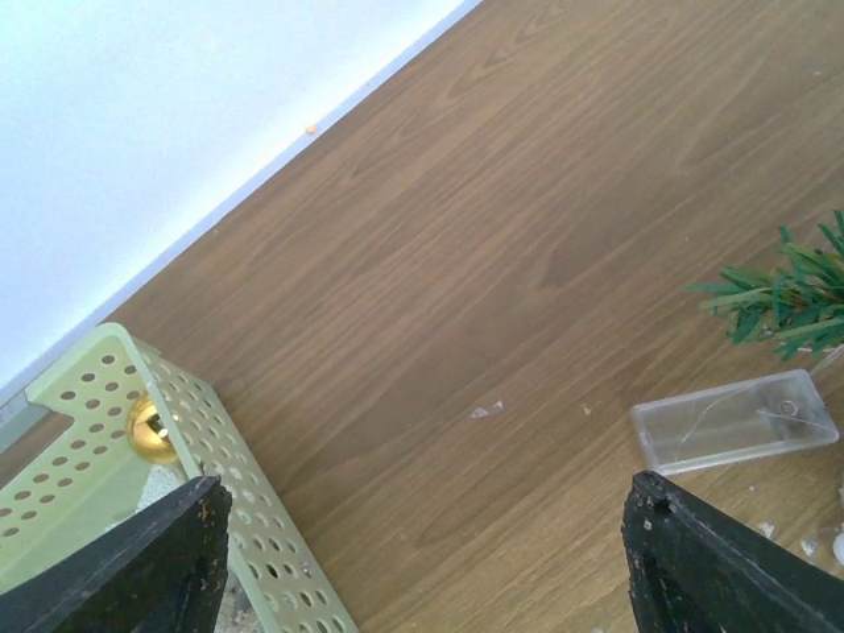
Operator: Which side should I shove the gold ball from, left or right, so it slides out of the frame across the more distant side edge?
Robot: left
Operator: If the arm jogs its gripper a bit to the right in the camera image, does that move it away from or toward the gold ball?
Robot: away from
